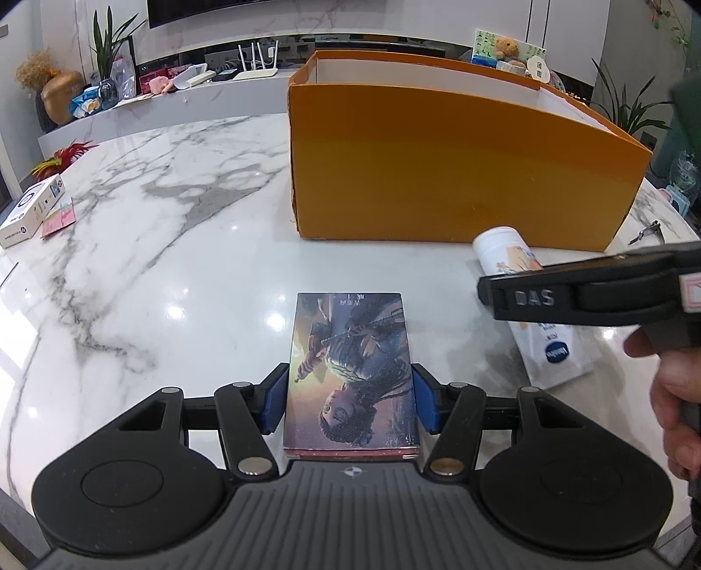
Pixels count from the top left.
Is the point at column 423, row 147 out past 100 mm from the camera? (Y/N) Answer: Y.
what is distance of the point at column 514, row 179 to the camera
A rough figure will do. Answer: Roughly 171 mm.
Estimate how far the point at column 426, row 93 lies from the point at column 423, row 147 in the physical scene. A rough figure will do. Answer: Roughly 31 mm.
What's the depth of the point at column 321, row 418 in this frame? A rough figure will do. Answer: Roughly 112 mm.
